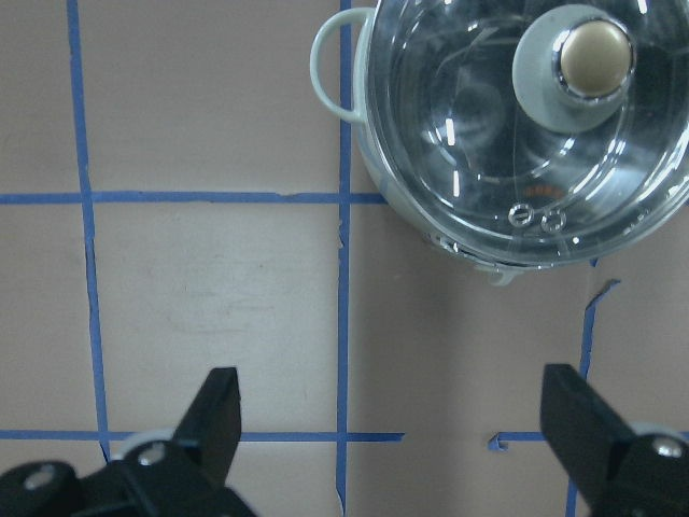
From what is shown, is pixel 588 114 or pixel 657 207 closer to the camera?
pixel 588 114

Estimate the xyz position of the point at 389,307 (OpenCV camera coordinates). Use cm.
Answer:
(3.4, 4.8, 47.9)

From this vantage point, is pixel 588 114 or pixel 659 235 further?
pixel 659 235

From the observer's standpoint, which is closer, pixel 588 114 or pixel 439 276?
pixel 588 114

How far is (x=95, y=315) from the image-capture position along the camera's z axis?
47.8 centimetres

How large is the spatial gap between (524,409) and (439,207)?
0.269 metres

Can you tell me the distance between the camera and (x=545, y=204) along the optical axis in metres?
0.364

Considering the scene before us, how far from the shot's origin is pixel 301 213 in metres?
0.464

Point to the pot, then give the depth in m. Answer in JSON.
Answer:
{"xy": [518, 217], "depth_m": 0.338}

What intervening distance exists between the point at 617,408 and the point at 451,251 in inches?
11.18

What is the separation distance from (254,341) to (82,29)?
0.317m

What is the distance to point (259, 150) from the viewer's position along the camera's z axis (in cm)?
45.5

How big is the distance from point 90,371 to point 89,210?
0.510 feet

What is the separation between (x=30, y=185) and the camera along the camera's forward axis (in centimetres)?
45.7

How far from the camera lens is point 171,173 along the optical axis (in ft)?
1.500

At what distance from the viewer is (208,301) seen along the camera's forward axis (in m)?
0.477

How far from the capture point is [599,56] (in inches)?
10.17

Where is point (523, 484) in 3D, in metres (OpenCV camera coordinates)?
(0.173, 0.231, 0.510)
